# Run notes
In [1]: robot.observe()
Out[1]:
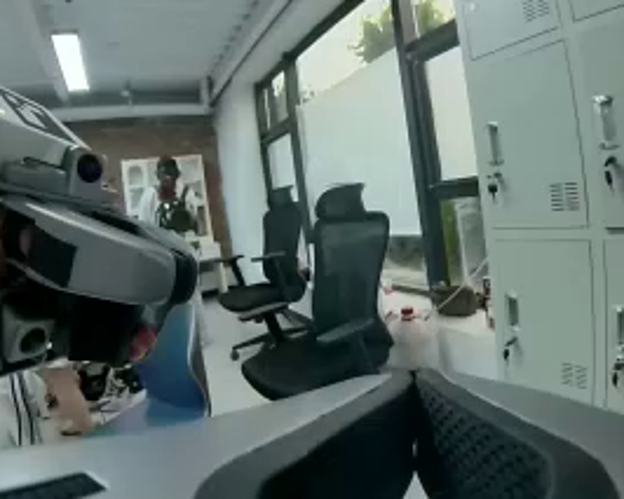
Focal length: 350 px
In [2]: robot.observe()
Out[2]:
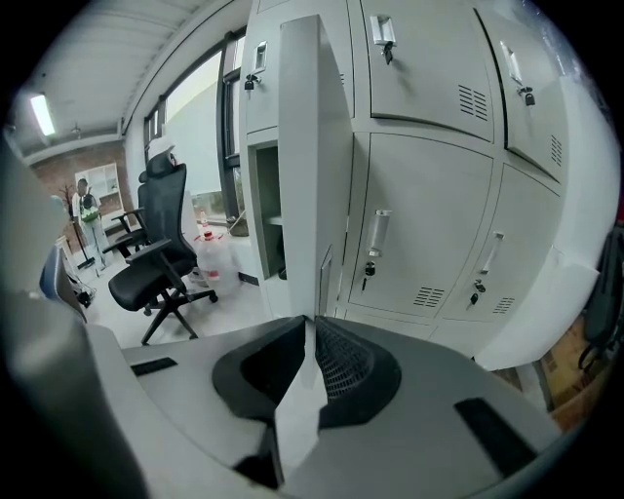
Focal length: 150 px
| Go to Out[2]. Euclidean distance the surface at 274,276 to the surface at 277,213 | 0.2 metres |
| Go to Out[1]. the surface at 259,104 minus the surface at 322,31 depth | 1.5 metres |
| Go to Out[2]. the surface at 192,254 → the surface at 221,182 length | 0.9 metres |
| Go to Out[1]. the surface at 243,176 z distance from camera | 4.3 metres |
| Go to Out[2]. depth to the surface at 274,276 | 0.5 metres |
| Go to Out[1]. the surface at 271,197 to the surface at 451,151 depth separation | 1.1 metres |
